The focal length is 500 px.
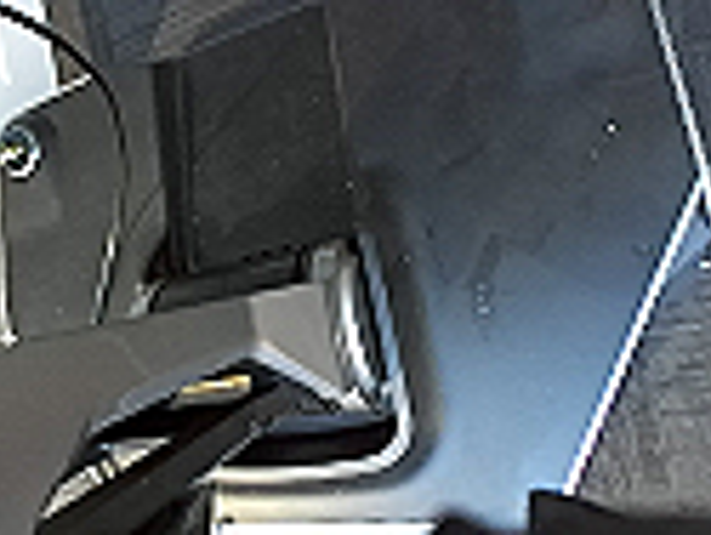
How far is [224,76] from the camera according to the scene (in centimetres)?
49.8

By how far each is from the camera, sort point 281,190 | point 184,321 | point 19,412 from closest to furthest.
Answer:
point 19,412
point 184,321
point 281,190

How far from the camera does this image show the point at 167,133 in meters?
0.49

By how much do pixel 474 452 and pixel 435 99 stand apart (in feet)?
0.93

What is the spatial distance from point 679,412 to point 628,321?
1.168 ft

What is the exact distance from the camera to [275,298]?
274 mm

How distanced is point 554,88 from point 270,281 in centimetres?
26.4

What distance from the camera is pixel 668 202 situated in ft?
1.23

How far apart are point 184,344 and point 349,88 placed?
0.32 metres

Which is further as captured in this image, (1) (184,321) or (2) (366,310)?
(2) (366,310)

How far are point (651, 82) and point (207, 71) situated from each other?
1.280 feet

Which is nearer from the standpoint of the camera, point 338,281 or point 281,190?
point 338,281

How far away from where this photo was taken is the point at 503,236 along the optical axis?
401mm

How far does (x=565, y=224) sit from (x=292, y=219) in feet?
0.74

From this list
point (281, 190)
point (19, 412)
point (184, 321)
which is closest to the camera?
point (19, 412)

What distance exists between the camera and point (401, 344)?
0.41 meters

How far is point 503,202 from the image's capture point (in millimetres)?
404

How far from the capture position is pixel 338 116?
0.46 metres

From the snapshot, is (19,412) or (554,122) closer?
(19,412)

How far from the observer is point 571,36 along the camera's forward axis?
40.2 centimetres

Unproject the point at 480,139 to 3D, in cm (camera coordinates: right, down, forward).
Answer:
(9.8, -10.2, 41.3)

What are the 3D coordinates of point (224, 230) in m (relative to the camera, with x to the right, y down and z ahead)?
(-0.130, -0.037, 0.479)

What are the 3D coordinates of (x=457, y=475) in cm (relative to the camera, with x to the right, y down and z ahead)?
(7.7, 15.8, 38.9)
